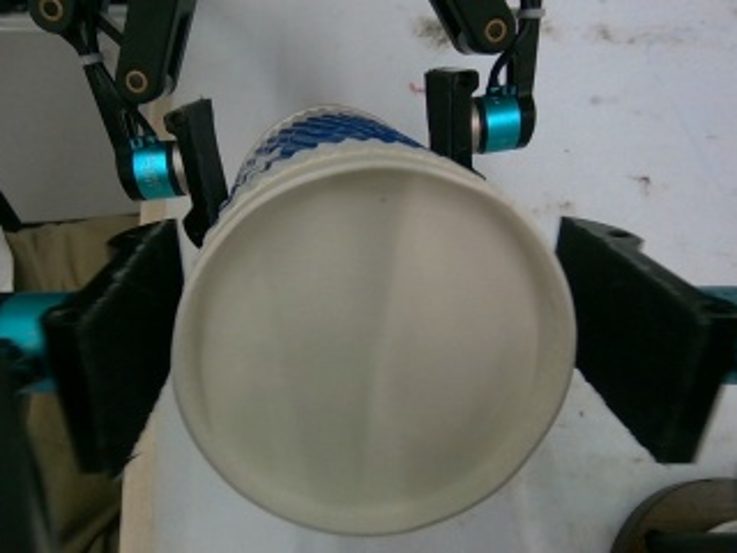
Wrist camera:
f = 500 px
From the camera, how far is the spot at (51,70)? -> 118.2cm
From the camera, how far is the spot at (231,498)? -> 19.3cm
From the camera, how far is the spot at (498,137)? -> 13.5cm
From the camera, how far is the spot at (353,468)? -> 8.7cm
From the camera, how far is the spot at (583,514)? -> 20.4cm
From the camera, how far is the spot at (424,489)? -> 8.9cm
